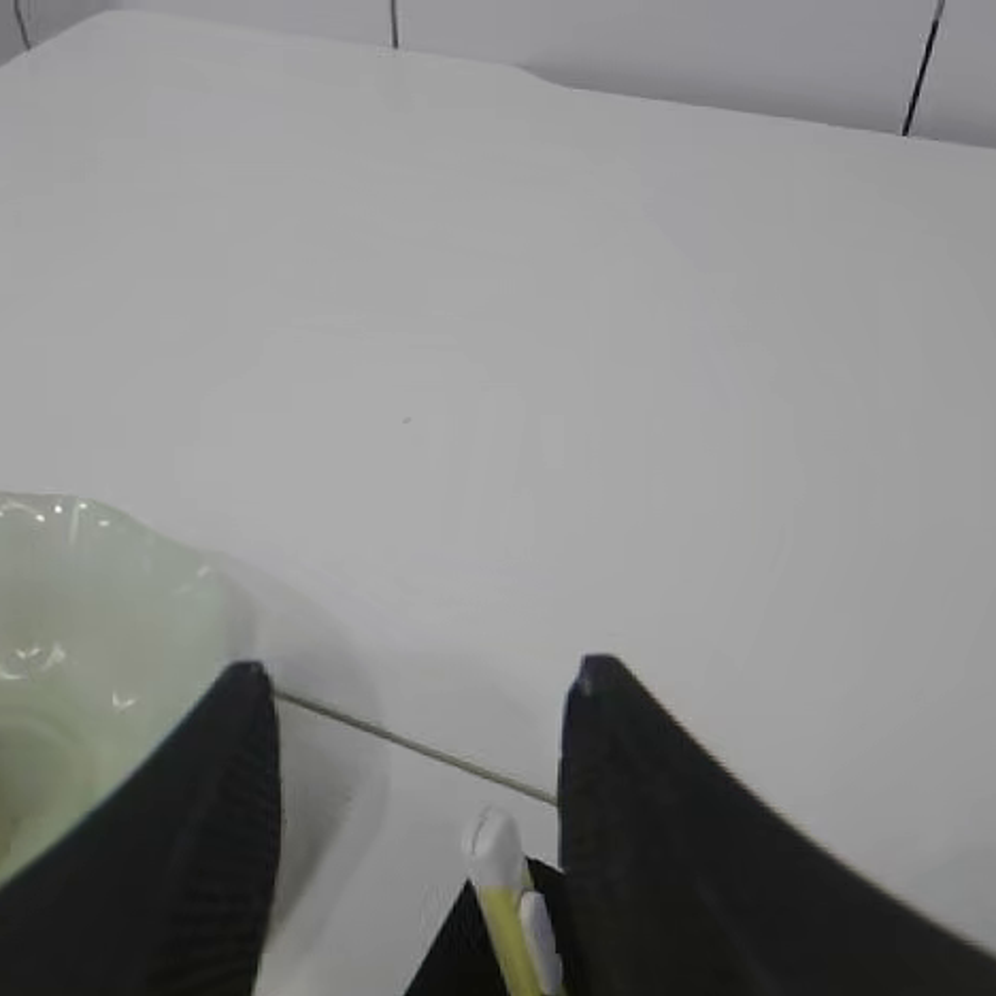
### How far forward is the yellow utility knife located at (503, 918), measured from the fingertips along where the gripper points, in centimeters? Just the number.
7

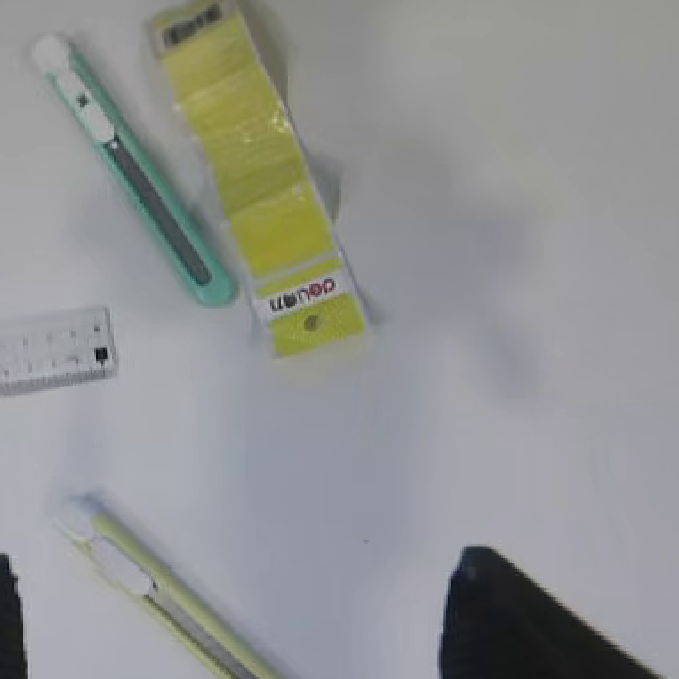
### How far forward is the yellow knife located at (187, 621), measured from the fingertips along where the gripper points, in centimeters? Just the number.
17

